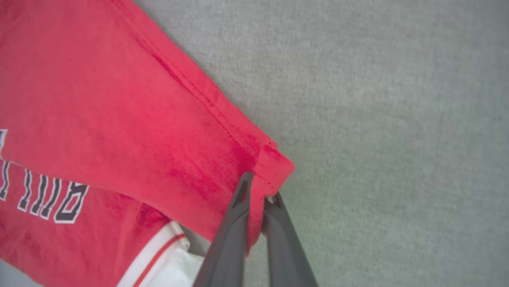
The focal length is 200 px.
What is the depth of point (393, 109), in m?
0.124
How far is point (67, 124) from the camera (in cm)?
14.7
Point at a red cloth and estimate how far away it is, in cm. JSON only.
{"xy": [124, 124], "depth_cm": 14.1}
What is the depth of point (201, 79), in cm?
13.3
